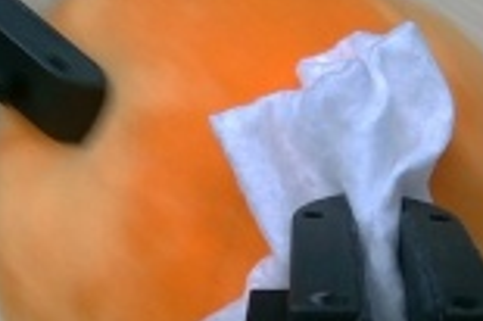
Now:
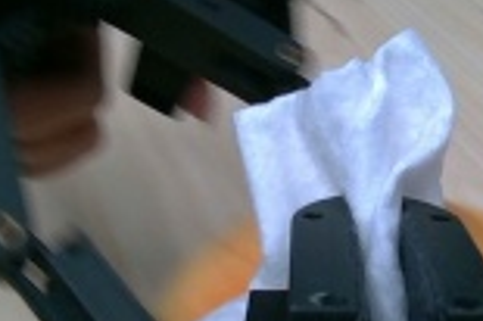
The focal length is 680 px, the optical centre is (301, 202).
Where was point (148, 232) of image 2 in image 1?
hidden
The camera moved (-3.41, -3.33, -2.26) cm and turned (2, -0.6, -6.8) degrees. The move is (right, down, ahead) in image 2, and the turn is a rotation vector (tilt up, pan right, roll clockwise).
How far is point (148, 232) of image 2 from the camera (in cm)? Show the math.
In image 1: hidden, so can't triangulate
Depth by eye ≈ 28.2 cm
